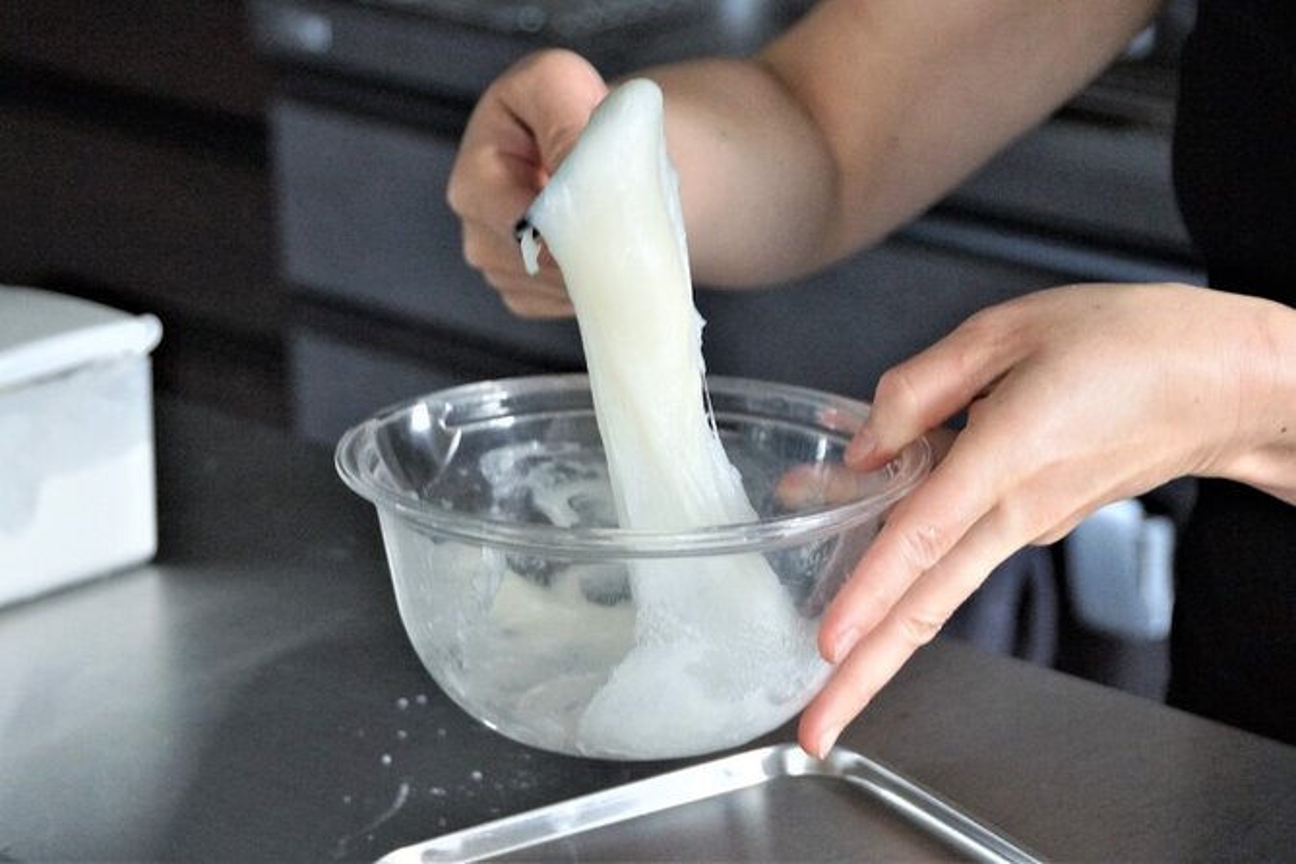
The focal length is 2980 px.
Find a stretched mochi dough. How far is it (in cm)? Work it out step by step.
Position in the image: (661, 452)
Endpoints: (603, 103), (713, 748)
Apparent size = sqrt((713 - 603)^2 + (748 - 103)^2) = 654 px
True size: about 20.1 cm
Depth = focal length * true size / apparent size = 2980 * 20.1 / 654 = 91.6 cm
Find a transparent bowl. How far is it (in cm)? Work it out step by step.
Position in the image: (605, 586)
Endpoints: (384, 539), (843, 580)
Apparent size = sqrt((843 - 384)^2 + (580 - 539)^2) = 461 px
True size: about 14.2 cm
Depth = focal length * true size / apparent size = 2980 * 14.2 / 461 = 91.8 cm
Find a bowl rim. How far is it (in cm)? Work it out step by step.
Position in the image: (618, 535)
Endpoints: (345, 483), (909, 489)
Apparent size = sqrt((909 - 345)^2 + (489 - 483)^2) = 564 px
True size: about 16.7 cm
Depth = focal length * true size / apparent size = 2980 * 16.7 / 564 = 88.2 cm
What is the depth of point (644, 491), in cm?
93.7
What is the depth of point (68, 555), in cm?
105.4
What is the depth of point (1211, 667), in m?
1.147
